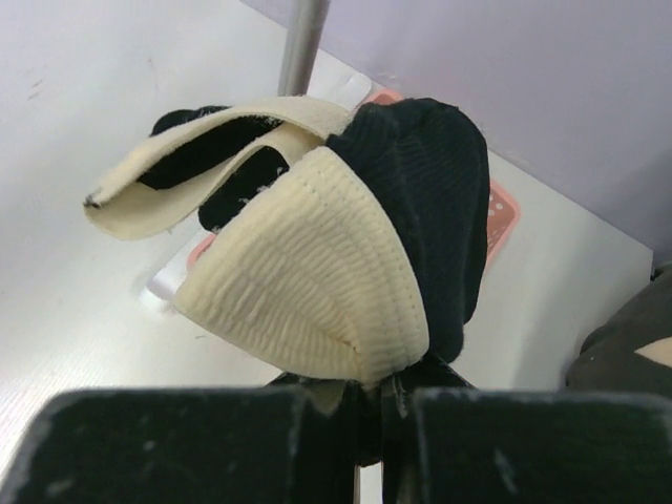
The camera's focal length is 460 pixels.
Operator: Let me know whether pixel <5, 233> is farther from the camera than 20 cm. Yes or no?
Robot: yes
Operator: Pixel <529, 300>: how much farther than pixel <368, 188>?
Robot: 45.5 cm
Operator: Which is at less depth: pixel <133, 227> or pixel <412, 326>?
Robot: pixel <412, 326>
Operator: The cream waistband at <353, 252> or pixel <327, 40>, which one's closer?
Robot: the cream waistband at <353, 252>
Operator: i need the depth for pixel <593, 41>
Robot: 44.1 cm
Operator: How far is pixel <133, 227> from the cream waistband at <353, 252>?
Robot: 9.3 cm
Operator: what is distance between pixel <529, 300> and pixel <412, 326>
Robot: 51.1 cm
